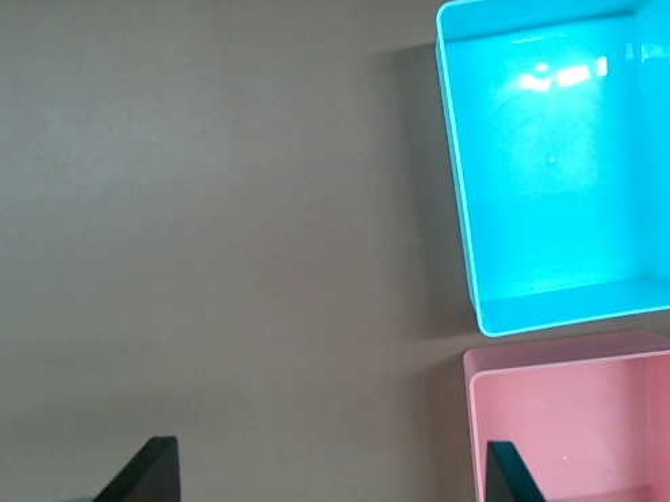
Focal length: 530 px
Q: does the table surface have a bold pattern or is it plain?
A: plain, no bold pattern
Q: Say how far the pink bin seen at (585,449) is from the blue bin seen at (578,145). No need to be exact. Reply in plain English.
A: The distance is about 37 centimeters.
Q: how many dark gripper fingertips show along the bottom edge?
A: two
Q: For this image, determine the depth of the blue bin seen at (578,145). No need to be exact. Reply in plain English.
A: It's roughly 57 centimeters from the lens.
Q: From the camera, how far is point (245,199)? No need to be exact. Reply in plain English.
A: 61 centimeters, roughly.
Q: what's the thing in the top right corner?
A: It's an empty bright blue plastic bin.
